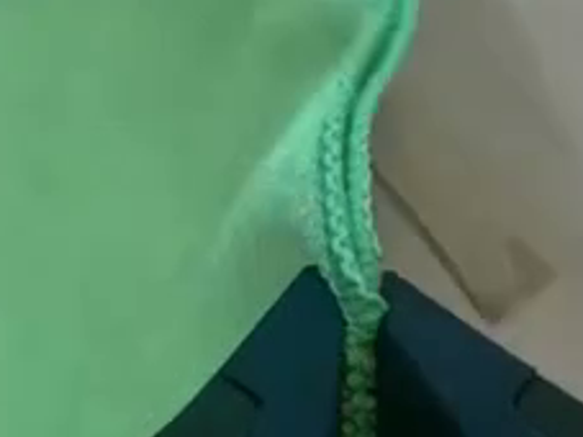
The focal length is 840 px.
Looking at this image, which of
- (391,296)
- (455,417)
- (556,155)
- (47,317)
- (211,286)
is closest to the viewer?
(455,417)

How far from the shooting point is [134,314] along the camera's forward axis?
20.6 cm

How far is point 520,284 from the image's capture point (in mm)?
164

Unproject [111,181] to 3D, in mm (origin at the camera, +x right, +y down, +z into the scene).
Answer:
(-45, -10, 211)

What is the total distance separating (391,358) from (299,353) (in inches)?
0.52

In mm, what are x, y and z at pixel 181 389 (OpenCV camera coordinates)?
(-26, 40, 198)

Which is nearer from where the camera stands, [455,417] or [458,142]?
[455,417]

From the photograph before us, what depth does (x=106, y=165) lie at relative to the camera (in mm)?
212

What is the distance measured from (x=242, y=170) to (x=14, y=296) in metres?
0.08

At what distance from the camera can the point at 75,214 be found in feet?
0.71

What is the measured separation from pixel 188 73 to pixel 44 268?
6.8 centimetres

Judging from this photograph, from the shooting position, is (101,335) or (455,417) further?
(101,335)

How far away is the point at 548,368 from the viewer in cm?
16.1

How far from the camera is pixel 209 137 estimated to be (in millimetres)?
194

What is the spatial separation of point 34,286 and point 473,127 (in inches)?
4.86

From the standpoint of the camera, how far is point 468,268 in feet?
0.56

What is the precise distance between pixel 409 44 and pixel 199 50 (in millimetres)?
49

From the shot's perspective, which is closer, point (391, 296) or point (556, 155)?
point (391, 296)

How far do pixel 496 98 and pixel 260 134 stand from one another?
5.2cm

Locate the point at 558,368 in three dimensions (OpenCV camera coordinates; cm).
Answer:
(5.1, 2.8, 16.0)

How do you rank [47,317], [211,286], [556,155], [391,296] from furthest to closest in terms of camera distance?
1. [47,317]
2. [211,286]
3. [556,155]
4. [391,296]

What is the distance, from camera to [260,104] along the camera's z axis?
0.602ft

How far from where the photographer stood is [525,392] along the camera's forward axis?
74 mm
